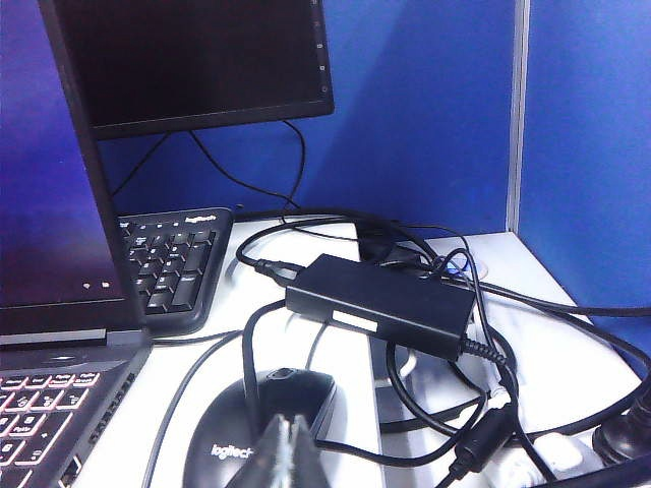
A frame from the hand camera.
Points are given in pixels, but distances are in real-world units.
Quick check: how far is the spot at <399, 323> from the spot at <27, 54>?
27.4 cm

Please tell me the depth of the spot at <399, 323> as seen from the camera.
31.3 cm

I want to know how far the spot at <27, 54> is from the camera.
25.8 cm

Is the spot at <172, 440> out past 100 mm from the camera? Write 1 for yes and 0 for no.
1

